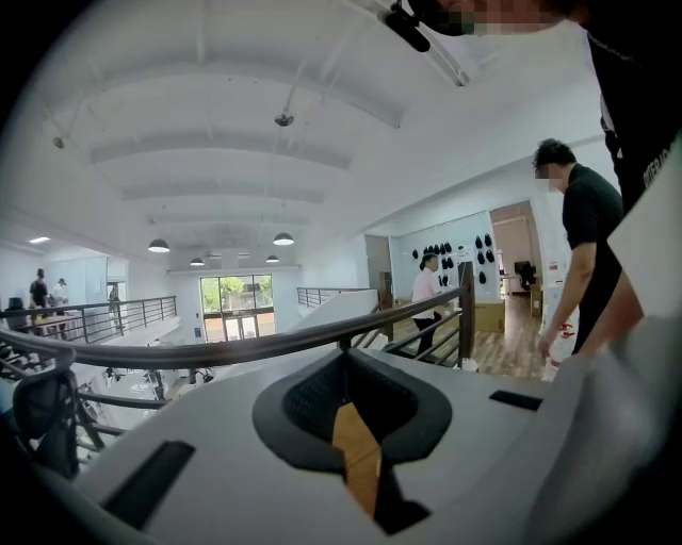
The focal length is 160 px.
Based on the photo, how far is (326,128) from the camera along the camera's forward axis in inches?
83.98

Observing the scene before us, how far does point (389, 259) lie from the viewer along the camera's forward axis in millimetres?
4328

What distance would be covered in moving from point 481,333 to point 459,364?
149.9 cm

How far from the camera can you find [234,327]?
18.736 feet

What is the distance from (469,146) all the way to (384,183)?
1424 mm

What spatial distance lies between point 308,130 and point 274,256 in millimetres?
4530

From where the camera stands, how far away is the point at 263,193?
11.648 ft

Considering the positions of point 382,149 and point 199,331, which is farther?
point 199,331

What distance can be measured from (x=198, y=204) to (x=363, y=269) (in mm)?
4758

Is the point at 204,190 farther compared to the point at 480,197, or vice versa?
the point at 204,190

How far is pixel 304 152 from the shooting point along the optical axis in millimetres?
2643

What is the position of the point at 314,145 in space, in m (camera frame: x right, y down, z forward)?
(-0.522, -2.366, 2.514)

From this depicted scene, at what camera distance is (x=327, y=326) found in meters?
0.663

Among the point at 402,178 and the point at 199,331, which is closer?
the point at 402,178

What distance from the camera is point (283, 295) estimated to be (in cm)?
629.6

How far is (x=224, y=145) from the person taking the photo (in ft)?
6.334

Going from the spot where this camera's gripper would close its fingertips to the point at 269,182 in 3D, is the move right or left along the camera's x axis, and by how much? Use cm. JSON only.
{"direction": "left", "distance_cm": 178.1}

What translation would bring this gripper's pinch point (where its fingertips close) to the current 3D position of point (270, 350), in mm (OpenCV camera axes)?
(-269, 229, 405)

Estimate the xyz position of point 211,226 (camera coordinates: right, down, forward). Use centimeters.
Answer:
(-437.3, -153.5, 437.7)

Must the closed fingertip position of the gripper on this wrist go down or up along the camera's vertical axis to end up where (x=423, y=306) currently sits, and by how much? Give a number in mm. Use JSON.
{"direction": "down", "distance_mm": 159}

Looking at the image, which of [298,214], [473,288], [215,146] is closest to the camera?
[473,288]

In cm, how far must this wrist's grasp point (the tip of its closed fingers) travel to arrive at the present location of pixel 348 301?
229.7

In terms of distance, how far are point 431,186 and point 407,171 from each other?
0.480m

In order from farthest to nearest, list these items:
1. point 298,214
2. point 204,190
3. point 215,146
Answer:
1. point 298,214
2. point 204,190
3. point 215,146

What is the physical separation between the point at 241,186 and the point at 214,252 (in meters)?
3.051

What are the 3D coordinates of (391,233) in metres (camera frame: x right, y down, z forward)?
(1.338, -1.064, 4.262)

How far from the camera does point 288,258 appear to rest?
247.57 inches
